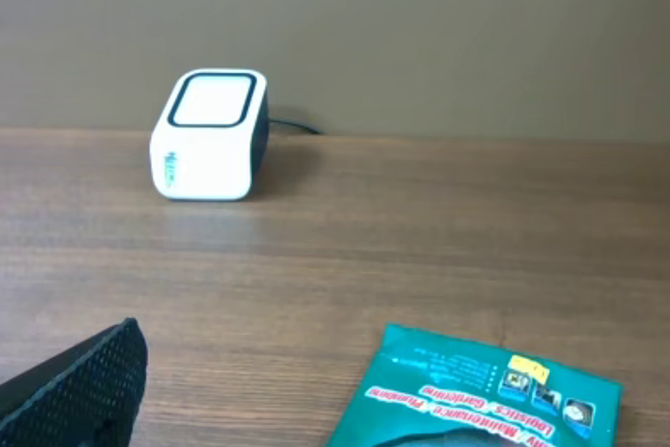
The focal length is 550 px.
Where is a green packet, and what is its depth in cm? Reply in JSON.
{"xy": [459, 398], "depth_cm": 28.1}
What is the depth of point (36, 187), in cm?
51.8
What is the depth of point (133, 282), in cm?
39.5
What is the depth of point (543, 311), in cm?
38.0
